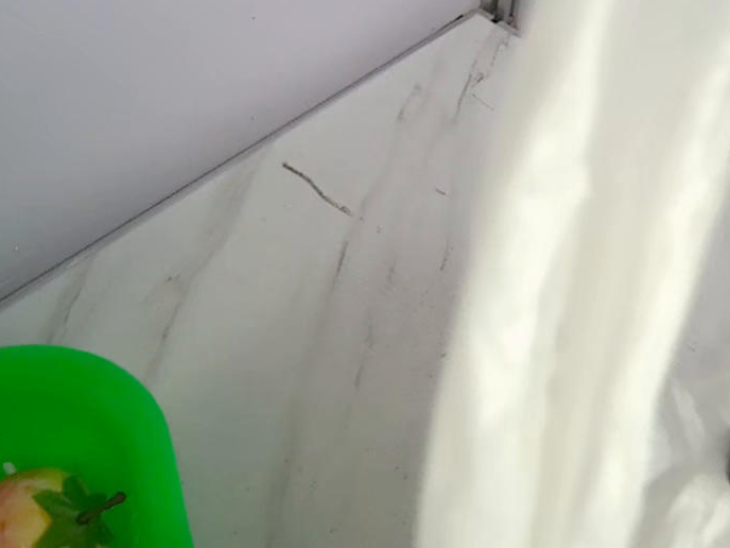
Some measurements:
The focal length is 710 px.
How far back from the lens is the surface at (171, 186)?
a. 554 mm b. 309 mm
a
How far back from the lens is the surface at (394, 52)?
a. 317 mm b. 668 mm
b
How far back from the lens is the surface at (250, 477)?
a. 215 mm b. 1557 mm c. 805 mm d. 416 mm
d
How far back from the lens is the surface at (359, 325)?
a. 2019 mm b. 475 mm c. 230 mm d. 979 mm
b
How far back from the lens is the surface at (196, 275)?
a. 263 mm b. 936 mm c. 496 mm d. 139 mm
c
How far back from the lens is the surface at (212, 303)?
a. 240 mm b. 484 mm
b
